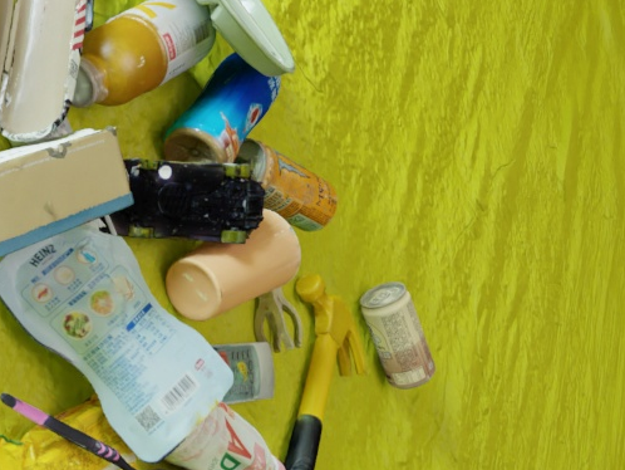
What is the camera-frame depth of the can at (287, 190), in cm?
114.6
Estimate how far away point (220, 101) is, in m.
1.058
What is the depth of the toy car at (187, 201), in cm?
97.9
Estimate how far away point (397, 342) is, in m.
1.306
